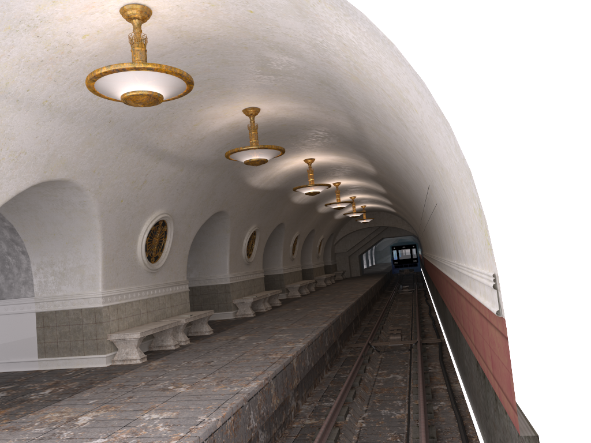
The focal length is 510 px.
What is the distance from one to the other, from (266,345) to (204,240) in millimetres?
5941

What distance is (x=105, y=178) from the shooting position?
789 centimetres

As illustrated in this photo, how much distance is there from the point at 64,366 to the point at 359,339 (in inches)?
338

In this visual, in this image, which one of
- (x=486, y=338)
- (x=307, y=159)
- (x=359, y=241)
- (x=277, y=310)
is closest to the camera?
(x=486, y=338)

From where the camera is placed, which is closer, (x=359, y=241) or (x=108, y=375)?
(x=108, y=375)

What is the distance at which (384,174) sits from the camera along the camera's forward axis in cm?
1265

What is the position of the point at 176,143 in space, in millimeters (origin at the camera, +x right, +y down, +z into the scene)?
(-2044, -1331, 8776)

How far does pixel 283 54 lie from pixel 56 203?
4.48m

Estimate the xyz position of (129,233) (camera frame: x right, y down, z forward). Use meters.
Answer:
(-2.98, 0.21, 9.20)

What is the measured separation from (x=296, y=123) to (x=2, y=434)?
6.67 m

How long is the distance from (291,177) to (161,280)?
5.72 meters

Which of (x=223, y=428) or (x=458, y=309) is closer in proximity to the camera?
(x=223, y=428)

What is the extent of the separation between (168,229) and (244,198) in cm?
361

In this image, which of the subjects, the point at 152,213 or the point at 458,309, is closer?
the point at 458,309

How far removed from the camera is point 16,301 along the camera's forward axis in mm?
8840

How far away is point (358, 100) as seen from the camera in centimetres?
621

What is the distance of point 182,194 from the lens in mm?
10443

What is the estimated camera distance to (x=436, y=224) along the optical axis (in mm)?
8352

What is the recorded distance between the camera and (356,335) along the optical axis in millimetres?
15583

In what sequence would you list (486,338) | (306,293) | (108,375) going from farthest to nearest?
1. (306,293)
2. (108,375)
3. (486,338)

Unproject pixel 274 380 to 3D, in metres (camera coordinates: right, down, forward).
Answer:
(-0.28, 2.10, 6.73)

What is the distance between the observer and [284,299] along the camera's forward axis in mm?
19458

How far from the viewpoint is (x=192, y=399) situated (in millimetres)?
5698
